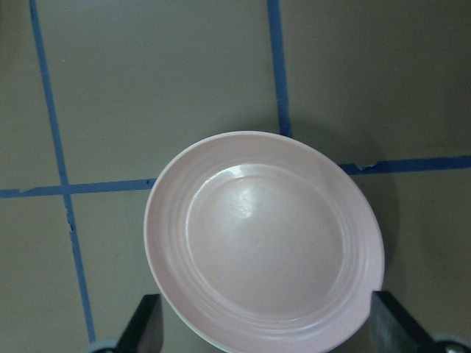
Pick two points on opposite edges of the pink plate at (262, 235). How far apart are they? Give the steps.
Actual size: about 20.2 cm
Edge pixels: (145, 242), (381, 242)
Apparent size = 381 - 145 = 236 px
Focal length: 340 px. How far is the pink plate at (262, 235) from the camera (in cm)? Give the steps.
Distance = focal length * actual size / apparent size = 340 * 20.2 / 236 = 29.1 cm
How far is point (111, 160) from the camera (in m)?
0.349
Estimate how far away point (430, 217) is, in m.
0.273
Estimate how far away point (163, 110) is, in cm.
32.4
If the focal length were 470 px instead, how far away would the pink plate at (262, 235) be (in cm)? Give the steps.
Distance = focal length * actual size / apparent size = 470 * 20.2 / 236 = 40.2 cm
